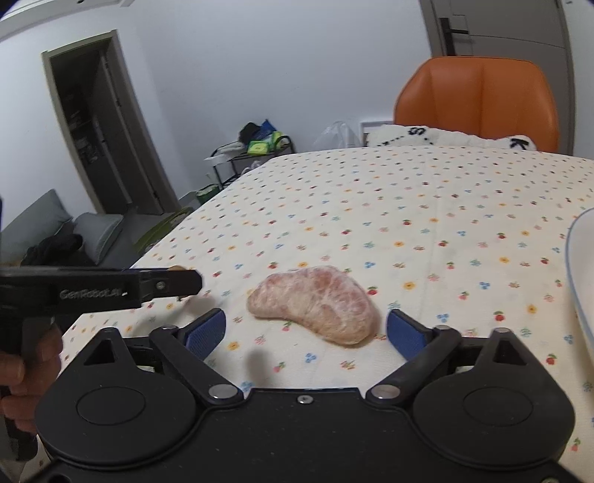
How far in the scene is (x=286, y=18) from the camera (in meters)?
1.298

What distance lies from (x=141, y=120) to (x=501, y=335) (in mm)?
2856

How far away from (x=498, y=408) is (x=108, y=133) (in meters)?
3.457

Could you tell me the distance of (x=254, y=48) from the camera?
1.507 meters

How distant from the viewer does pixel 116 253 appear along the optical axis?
1.268 m

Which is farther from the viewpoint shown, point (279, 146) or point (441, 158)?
point (279, 146)

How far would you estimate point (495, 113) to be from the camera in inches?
20.66

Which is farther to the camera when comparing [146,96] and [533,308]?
[146,96]

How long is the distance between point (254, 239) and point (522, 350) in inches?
10.01

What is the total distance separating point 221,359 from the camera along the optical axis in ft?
0.544

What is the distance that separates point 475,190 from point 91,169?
4065 mm

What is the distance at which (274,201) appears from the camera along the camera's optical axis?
1.143ft

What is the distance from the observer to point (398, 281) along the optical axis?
186 mm

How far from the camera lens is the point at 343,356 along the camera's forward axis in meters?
0.150

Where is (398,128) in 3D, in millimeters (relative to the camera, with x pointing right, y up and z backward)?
(252, 318, -678)

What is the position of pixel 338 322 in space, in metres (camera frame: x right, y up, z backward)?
(0.019, -0.045, -0.157)

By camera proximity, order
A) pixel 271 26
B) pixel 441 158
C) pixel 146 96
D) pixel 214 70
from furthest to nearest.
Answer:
pixel 146 96 → pixel 214 70 → pixel 271 26 → pixel 441 158

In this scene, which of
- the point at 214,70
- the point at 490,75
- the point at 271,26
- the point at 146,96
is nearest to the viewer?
the point at 490,75

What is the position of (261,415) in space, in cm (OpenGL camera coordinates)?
(-0.9, -3.5, -5.0)

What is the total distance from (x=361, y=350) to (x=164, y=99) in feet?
8.976

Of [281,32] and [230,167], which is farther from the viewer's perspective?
[230,167]

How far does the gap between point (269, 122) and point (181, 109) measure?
95.8 centimetres

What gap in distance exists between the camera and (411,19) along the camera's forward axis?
1.046m
